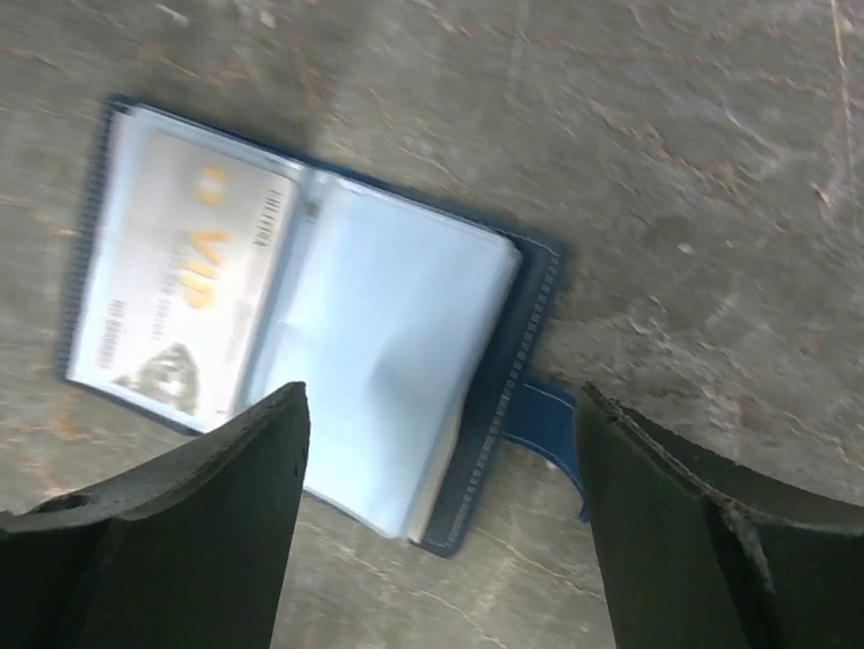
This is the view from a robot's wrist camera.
Distance, please: fingertips to the whitish credit card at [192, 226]. Use centimetres. A rough figure will do. Just the number.
10
